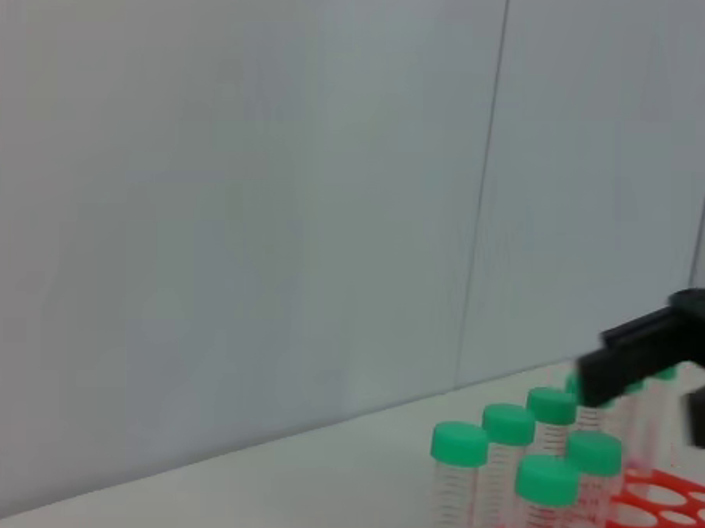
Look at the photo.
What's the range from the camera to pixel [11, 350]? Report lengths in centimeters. Approx. 48.1 centimeters
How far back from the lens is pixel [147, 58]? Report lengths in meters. Approx. 0.502 meters
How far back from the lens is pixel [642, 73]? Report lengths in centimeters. Approx. 84.0 centimeters
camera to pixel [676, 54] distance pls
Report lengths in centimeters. Approx. 87.3 centimeters
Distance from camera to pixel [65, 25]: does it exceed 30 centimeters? Yes
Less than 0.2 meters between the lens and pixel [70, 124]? No
